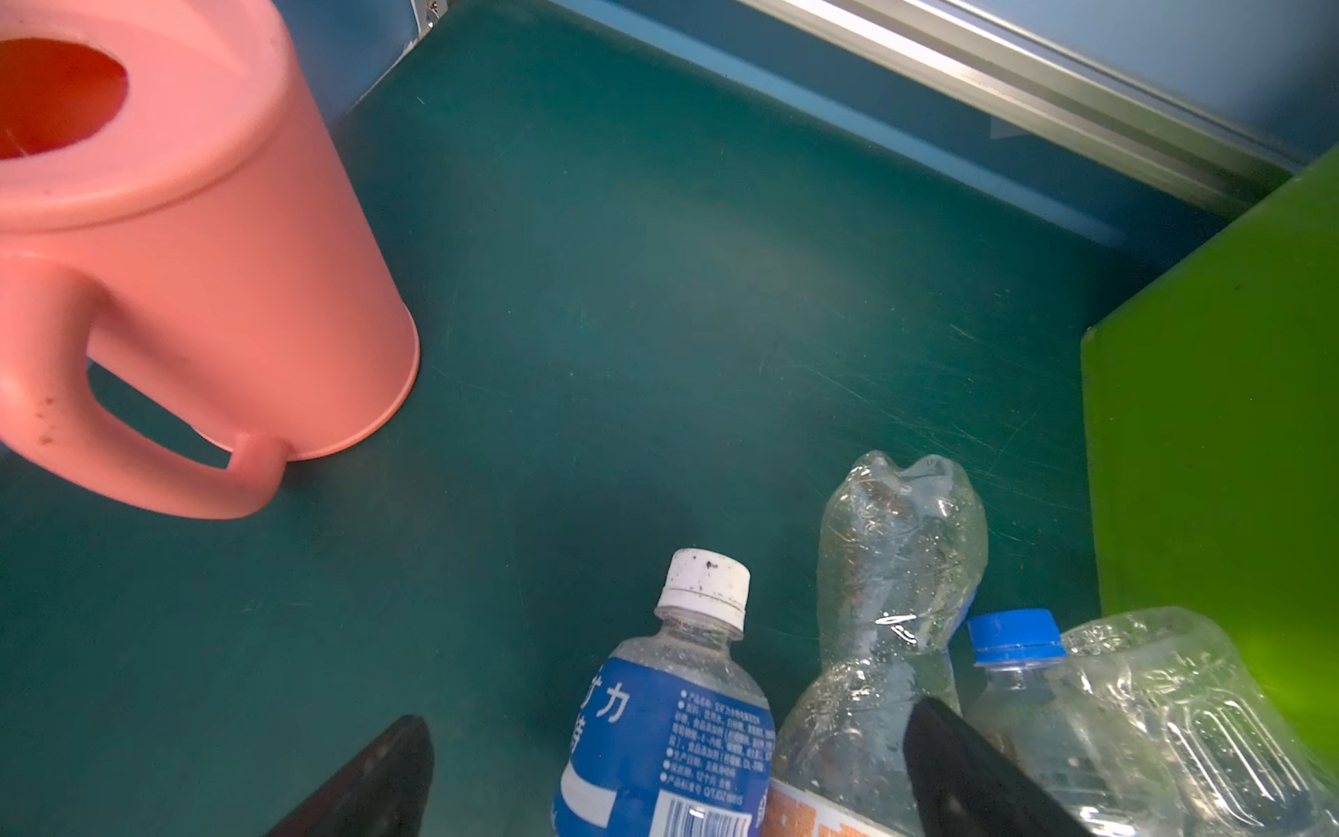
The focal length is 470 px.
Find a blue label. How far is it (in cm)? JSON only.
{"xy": [667, 771], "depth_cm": 12.5}
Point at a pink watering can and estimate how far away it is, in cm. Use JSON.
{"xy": [192, 266], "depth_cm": 11.0}
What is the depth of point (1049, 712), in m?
0.173
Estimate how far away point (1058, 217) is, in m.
0.328
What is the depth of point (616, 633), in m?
0.190
